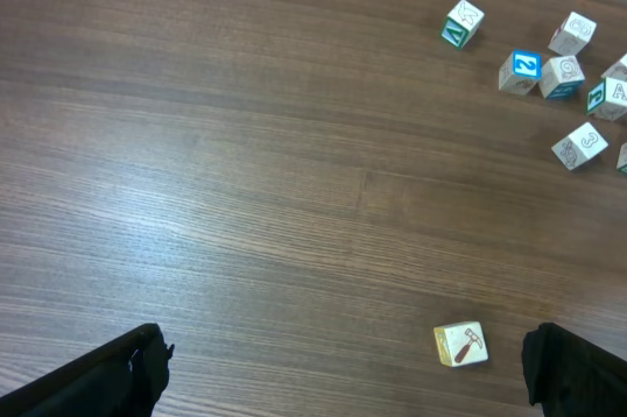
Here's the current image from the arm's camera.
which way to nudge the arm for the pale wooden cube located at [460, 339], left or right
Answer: right
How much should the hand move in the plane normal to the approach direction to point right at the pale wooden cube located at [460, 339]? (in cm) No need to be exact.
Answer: 9 right, 15 down
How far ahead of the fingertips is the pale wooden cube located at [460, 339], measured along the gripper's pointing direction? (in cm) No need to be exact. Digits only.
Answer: 15
